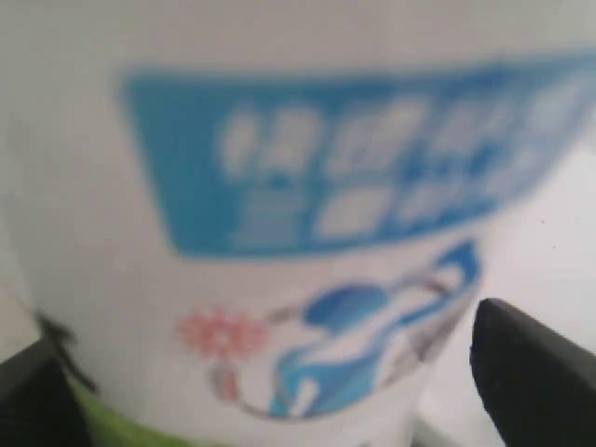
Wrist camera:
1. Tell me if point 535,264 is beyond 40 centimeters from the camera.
no
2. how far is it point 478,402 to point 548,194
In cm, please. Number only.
11.1
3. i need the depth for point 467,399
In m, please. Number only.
0.136
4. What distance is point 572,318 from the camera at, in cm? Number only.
15.9
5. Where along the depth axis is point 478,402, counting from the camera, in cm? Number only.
13.6
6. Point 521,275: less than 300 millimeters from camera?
yes
